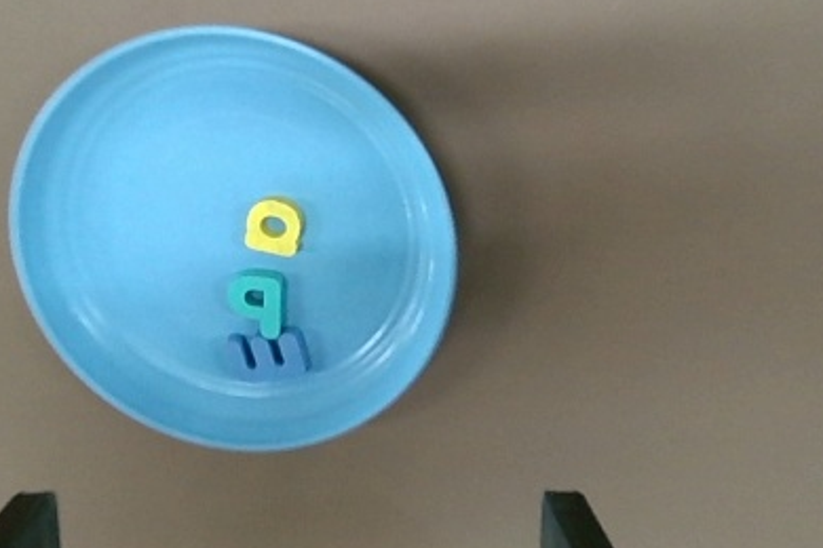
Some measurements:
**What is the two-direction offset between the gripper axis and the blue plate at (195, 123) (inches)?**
2.3 left, then 3.1 up

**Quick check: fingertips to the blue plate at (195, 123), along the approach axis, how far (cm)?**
19.7

